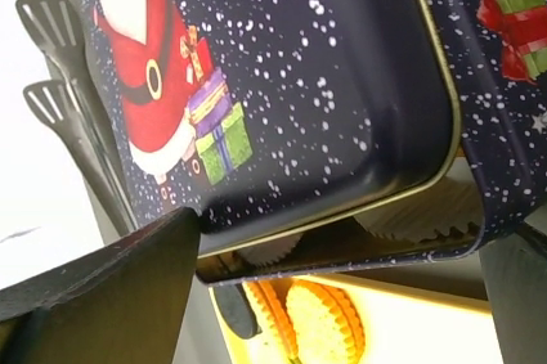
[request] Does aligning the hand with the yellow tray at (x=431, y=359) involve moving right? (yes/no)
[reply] Yes
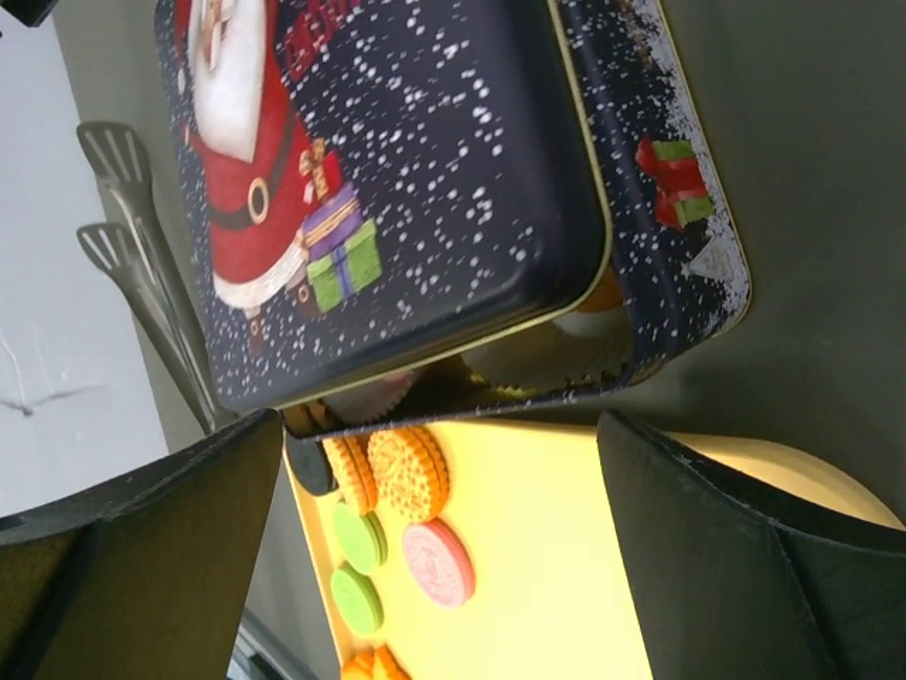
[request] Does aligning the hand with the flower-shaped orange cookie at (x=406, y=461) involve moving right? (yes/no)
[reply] No
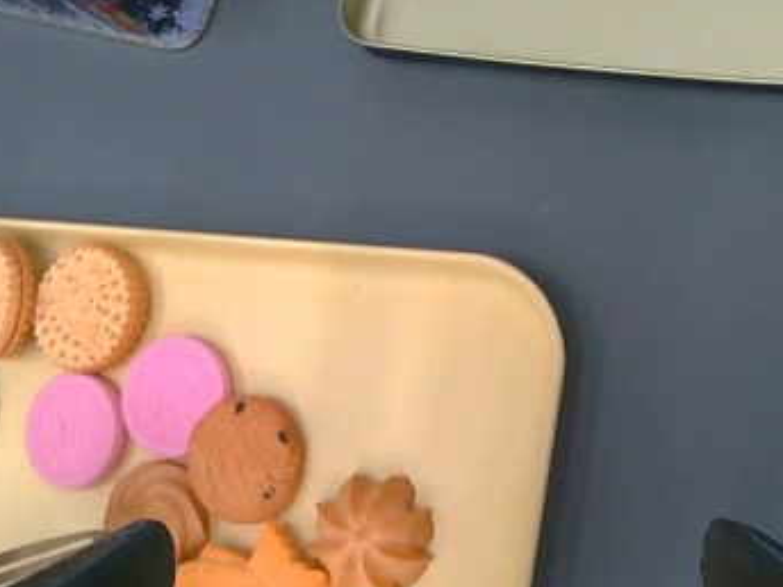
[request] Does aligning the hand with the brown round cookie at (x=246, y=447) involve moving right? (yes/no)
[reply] No
